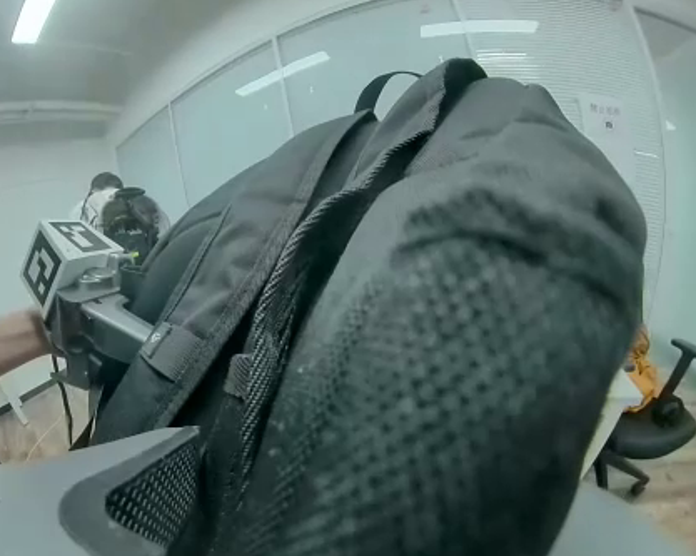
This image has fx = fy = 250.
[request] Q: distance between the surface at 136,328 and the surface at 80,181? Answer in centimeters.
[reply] about 324.3 cm
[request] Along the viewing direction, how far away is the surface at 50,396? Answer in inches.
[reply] about 44.2 in
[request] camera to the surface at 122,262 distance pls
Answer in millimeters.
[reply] about 188 mm
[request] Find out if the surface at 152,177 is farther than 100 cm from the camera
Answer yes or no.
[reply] yes
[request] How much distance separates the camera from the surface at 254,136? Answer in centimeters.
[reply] about 155.6 cm
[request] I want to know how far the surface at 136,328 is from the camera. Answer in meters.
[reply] about 0.136 m
